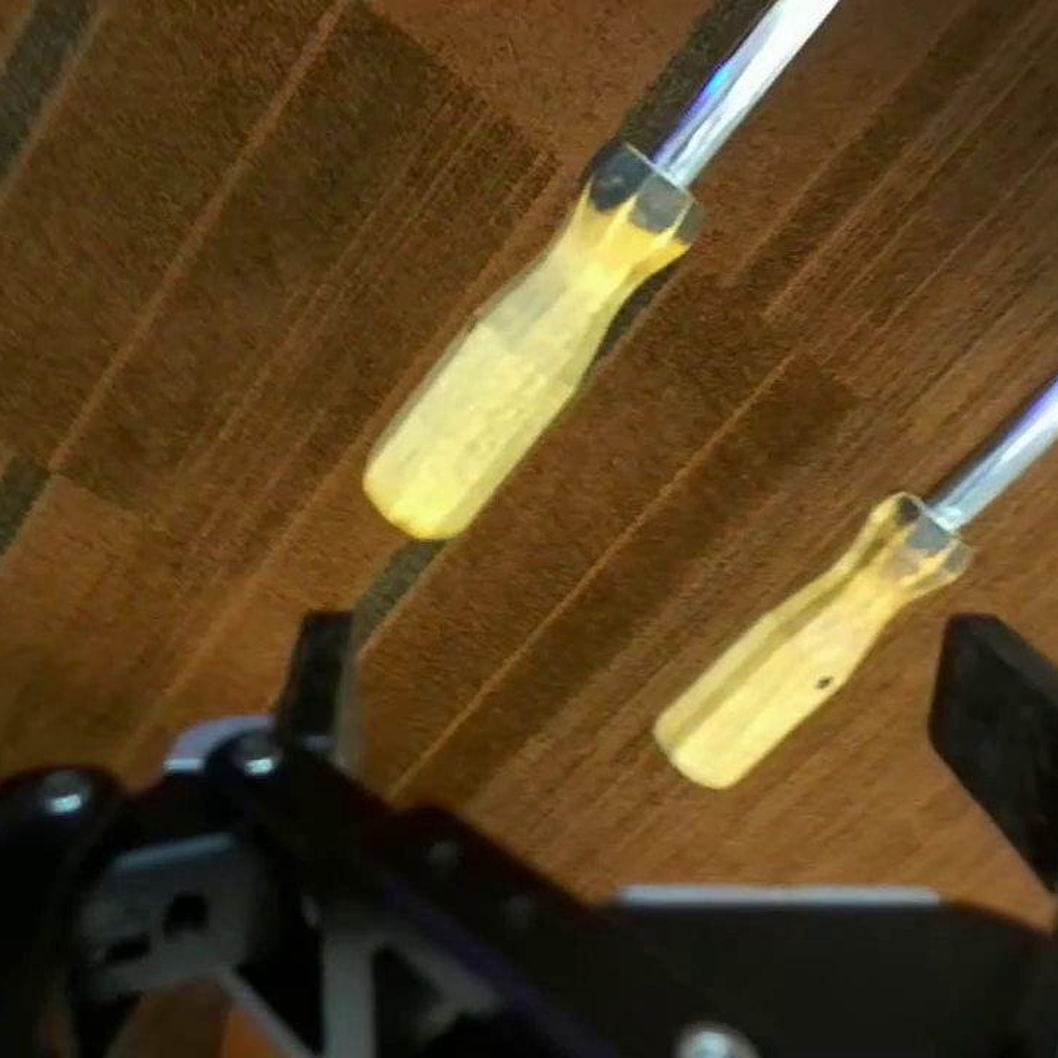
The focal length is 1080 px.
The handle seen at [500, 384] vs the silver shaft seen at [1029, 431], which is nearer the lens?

That's the handle.

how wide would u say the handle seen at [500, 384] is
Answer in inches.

My estimate is 1.4 in.

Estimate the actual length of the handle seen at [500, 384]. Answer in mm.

It measures roughly 119 mm.

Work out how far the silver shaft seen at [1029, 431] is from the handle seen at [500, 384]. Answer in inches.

They're about 7.8 in apart.

